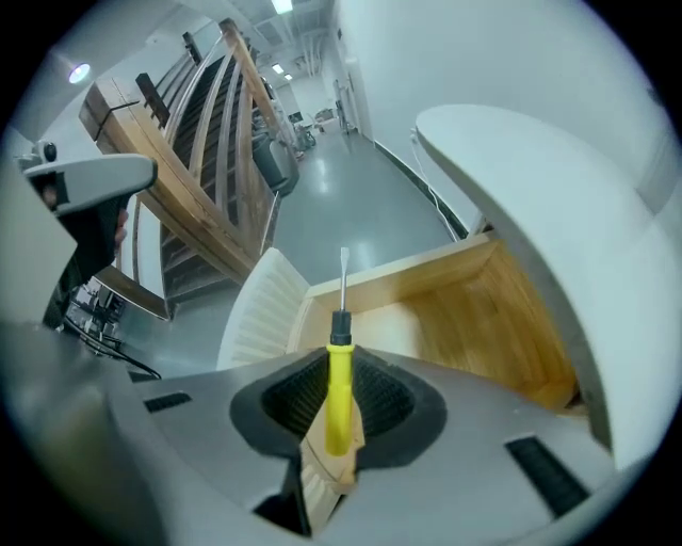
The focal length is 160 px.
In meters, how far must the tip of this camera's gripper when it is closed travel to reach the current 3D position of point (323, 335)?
0.108

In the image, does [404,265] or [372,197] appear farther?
[372,197]

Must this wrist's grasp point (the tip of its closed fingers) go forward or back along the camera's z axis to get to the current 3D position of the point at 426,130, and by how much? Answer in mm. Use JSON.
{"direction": "back", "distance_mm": 24}

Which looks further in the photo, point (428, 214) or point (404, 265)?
point (428, 214)

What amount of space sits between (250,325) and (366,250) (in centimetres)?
92.7

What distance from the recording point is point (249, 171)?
3.646ft

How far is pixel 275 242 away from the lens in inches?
50.34

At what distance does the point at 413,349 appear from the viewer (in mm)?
209

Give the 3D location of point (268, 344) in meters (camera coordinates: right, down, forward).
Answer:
(-0.070, 0.071, 0.139)

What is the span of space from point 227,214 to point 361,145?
225.8 cm

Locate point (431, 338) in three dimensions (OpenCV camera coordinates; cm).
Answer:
(13.1, 9.9, 20.9)

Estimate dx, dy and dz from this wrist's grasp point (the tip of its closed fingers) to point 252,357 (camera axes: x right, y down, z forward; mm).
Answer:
(-70, 22, 13)

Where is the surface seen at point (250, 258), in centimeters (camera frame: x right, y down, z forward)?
(-46.5, -6.4, 76.3)

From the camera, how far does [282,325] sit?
6.30 inches

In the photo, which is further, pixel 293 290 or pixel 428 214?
pixel 428 214

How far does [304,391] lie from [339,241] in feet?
3.471

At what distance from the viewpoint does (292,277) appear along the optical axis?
17.4 cm

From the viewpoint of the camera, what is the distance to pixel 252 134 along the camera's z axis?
1.191 meters

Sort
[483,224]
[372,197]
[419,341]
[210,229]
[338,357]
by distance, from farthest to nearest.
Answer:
[372,197] > [210,229] > [419,341] > [483,224] > [338,357]

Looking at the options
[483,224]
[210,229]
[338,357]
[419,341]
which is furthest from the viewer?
[210,229]

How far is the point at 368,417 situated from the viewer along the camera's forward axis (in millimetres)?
82

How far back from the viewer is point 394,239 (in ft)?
3.228

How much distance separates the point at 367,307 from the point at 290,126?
3.195 metres

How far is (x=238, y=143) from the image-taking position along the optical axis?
37.77 inches

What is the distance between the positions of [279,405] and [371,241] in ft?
3.359

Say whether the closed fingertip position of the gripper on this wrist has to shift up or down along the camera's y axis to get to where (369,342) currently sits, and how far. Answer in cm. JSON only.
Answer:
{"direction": "down", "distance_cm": 5.6}

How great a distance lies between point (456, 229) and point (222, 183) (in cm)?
136.2
